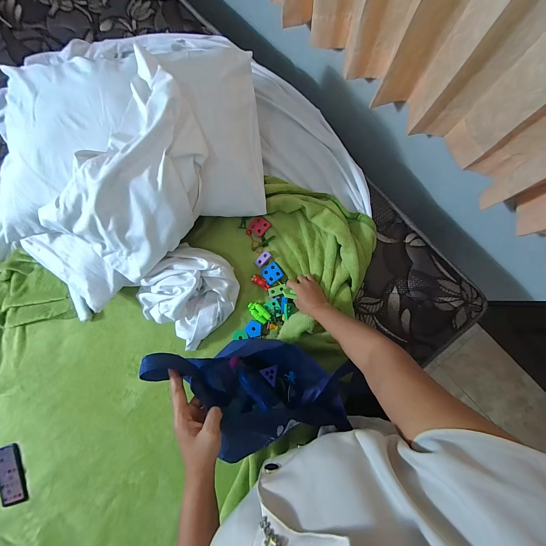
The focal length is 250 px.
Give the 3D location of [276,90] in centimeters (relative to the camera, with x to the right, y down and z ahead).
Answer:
(1.3, -60.3, 84.0)

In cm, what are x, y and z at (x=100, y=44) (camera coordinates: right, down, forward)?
(-57.9, -76.8, 85.4)

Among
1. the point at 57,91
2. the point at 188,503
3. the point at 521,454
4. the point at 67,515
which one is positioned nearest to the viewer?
the point at 521,454

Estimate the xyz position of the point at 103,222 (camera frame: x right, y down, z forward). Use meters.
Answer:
(-0.369, -0.110, 0.553)

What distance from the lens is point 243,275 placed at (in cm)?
75.1

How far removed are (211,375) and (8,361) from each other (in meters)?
0.840

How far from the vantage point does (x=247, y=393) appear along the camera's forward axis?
2.210 ft

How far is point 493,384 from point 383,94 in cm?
133.7

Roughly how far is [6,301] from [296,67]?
4.301 ft

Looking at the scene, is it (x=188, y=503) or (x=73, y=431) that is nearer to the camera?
(x=188, y=503)

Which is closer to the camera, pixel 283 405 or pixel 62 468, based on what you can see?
pixel 283 405

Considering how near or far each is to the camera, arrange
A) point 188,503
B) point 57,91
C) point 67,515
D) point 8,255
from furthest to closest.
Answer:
point 8,255 → point 67,515 → point 57,91 → point 188,503

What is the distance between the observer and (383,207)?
759 millimetres

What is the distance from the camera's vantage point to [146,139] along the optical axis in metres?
0.514

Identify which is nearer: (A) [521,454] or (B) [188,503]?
(A) [521,454]

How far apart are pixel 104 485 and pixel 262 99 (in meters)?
1.262

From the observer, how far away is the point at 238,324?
2.448 feet

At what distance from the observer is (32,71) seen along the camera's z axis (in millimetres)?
611

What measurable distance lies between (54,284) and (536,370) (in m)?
1.921

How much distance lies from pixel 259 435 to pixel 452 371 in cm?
106.4

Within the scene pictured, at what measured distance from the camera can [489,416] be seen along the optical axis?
1.160m

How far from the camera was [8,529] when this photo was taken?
0.781 meters

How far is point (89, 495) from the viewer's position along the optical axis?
738 millimetres
